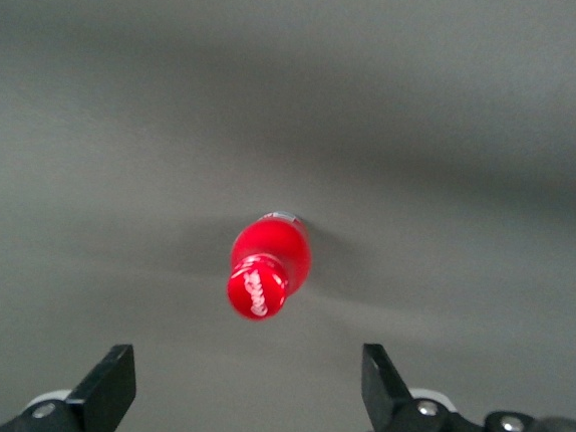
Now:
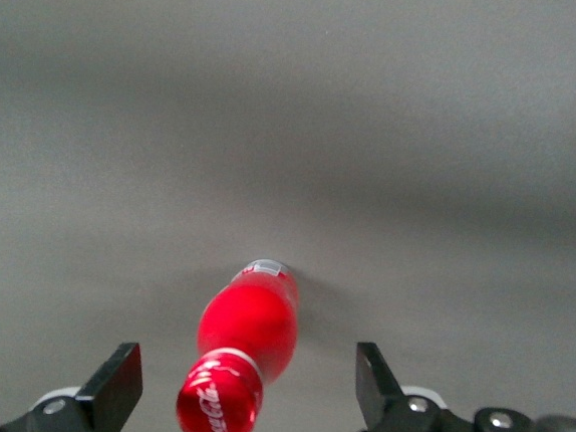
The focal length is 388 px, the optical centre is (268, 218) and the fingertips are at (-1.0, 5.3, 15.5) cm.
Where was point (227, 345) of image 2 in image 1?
[262, 253]
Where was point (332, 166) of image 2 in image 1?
[344, 131]
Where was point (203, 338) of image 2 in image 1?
[240, 251]
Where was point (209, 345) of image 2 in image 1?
[246, 253]
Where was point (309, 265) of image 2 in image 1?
[320, 218]
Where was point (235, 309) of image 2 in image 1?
[263, 234]
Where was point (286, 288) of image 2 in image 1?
[301, 230]
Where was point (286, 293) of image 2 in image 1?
[302, 231]
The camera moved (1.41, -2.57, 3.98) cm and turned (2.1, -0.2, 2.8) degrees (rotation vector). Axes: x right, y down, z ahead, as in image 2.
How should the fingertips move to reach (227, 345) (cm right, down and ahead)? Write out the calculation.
In image 1: (262, 253)
Lens distortion: small
Without the rotation = (262, 253) rotated by (-2.1, 0.2, -2.8) degrees = (265, 268)
Disparity in y = 268 - 345 = -77 px
Pixels from centre = 268 - 218 = 50 px
Depth = (focal length · move down - pixels from centre · move ahead) / disparity = (388 · (-2.57) - 50 · 3.98) / (-77) = (-997.16 - 199) / (-77) = -1196.16 / (-77) = 15.5 cm
Right of the camera = (x - centre x) · depth / focal length = (227 - 268) · 15.5 / 388 = -1.6 cm
Down from the camera = (y - centre y) · depth / focal length = (345 - 218) · 15.5 / 388 = 5.1 cm
Offset = (right, down, depth) - fingertips = (-1.6, 5.1, 15.5) - (-1.0, 5.3, 15.5) = (-0.6, -0.2, 0.0) cm
Between the fingers? yes
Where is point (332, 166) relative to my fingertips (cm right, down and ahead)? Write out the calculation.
In image 1: (344, 131)
Lens distortion: small
Without the rotation = (344, 131) rotated by (-2.1, 0.2, -2.8) degrees = (341, 142)
Disparity in y = 142 - 166 = -24 px
Pixels from centre = 142 - 218 = -76 px
Depth = (focal length · move down - pixels from centre · move ahead) / disparity = (388 · (-2.57) - (-76) · 3.98) / (-24) = (-997.16 - (-302.48)) / (-24) = -694.68 / (-24) = 28.9 cm
Right of the camera = (x - centre x) · depth / focal length = (332 - 268) · 28.9 / 388 = 4.8 cm
Down from the camera = (y - centre y) · depth / focal length = (166 - 218) · 28.9 / 388 = -3.9 cm
Offset = (right, down, depth) - fingertips = (4.8, -3.9, 28.9) - (-1.0, 5.3, 15.5) = (5.8, -9.2, 13.4) cm
Between the fingers? no
